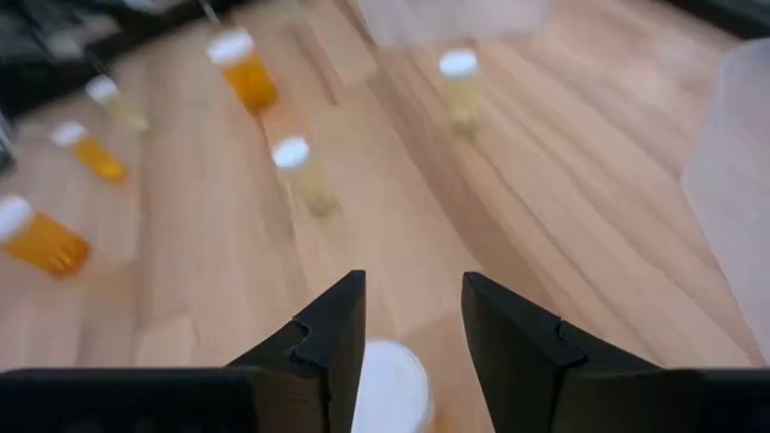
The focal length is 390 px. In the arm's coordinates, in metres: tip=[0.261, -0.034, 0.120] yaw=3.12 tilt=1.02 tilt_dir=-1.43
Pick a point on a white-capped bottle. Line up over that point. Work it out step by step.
White-capped bottle: pixel (390, 387)
Spot straight below the gripper: (461, 391)
Gap right in the image ~ -0.024 m
Gap up in the image ~ -0.013 m
Image right, in the arm's axes = (cos(yaw), sin(yaw)) = (cos(3.12), sin(3.12)) = (-1.000, 0.022)
Image up, in the arm's axes = (-sin(yaw), cos(yaw)) = (-0.022, -1.000)
Move = gap right * image right + gap up * image up = -0.024 * (-1.000, 0.022) + (-0.013) * (-0.022, -1.000) = (0.024, 0.012) m
Goal = tip + move = (0.261, -0.034) + (0.024, 0.012) = (0.285, -0.022) m
Length of the move = sqrt(0.024**2 + 0.012**2) = 0.027 m
Lined up before moving (within 0.02 m)? 0.027 >= 0.02, so no
